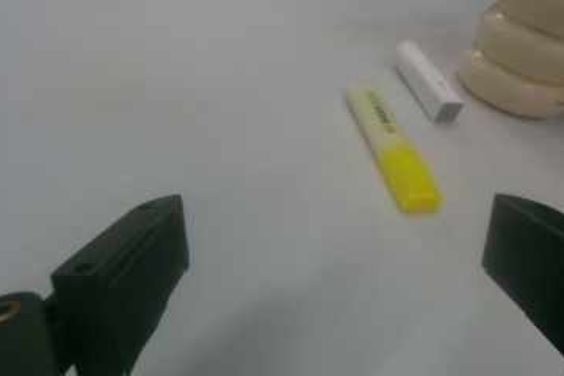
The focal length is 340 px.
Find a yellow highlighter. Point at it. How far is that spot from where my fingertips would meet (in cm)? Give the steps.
Where the fingertips would meet: pixel (331, 210), depth ~ 11.4 cm
Yellow highlighter: pixel (409, 179), depth ~ 18.9 cm
Forward = object depth - fingertip depth = 18.9 - 11.4 = 7.5 cm
Right of the fingertips ~ 5.0 cm
Down from the fingertips ~ -1.2 cm
Distance = sqrt(forward**2 + right**2 + down**2) = sqrt(7.5**2 + 5.0**2 + (-1.2)**2) = 9.1 cm
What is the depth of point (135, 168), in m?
0.181
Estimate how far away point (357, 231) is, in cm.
17.6
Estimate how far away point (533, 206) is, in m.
0.083
